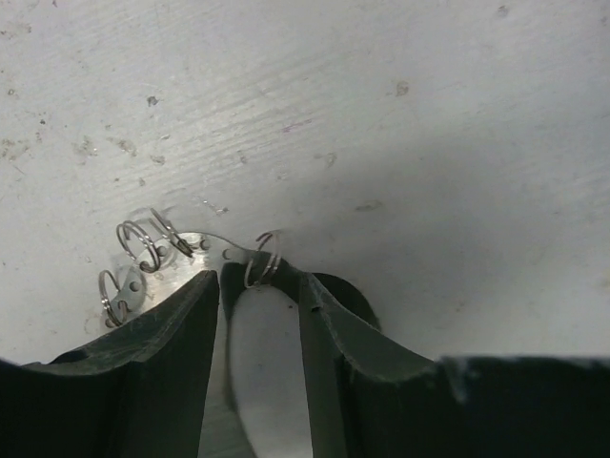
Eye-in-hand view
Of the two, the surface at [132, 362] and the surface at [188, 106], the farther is the surface at [188, 106].
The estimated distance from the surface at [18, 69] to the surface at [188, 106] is 6.9 cm.
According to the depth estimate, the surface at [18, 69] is 15.1 cm from the camera.
